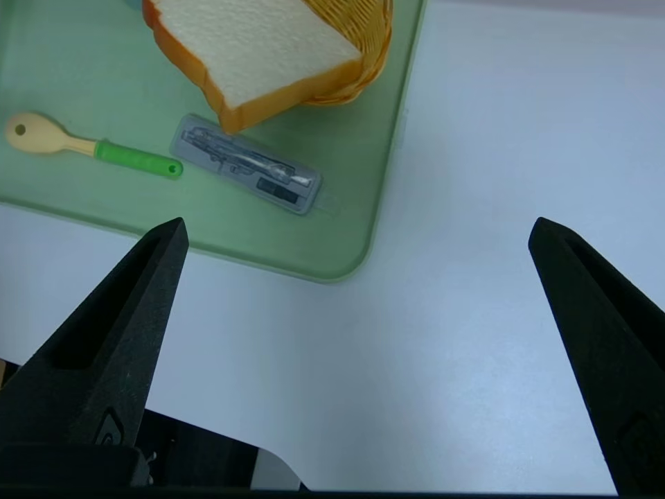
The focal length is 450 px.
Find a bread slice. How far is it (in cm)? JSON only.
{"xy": [257, 50], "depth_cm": 27.8}
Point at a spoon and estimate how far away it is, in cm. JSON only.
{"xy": [35, 136], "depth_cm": 38.7}
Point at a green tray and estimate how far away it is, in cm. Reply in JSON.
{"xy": [82, 70], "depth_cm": 39.8}
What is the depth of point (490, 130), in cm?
32.5
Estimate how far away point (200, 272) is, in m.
0.37
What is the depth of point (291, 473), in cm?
36.6
